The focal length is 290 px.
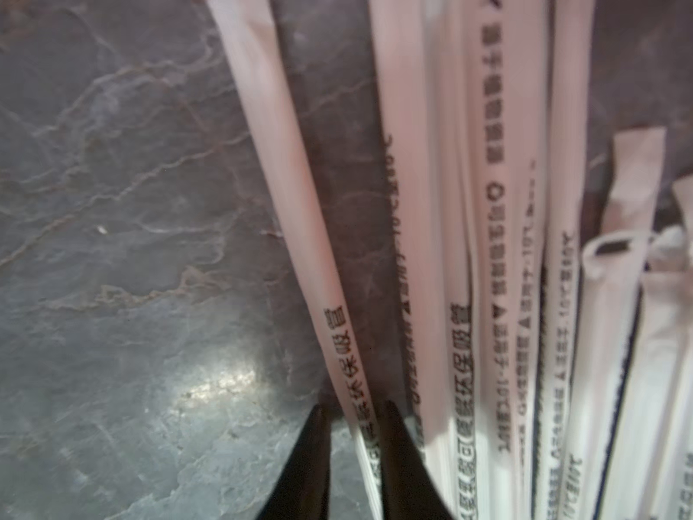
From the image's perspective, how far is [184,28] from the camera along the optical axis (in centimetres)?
6.9

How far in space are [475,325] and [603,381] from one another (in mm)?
50

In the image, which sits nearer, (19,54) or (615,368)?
(19,54)

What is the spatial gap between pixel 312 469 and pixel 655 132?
0.402 ft

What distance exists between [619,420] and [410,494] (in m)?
0.086

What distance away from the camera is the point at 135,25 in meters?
0.069

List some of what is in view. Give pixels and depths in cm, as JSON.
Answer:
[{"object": "single straw", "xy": [301, 203], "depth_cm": 7.8}]

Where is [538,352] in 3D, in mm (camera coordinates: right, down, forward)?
(61, 27, 92)

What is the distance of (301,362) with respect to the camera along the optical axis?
0.093 meters

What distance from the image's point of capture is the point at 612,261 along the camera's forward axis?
8.5 cm

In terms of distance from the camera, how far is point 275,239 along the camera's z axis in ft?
0.272

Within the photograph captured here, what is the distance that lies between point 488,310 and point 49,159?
123 millimetres

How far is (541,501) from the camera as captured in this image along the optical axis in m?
0.104

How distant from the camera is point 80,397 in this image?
93 millimetres

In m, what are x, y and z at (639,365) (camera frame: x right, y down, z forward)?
(0.093, 0.031, 0.091)

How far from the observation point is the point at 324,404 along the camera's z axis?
97mm
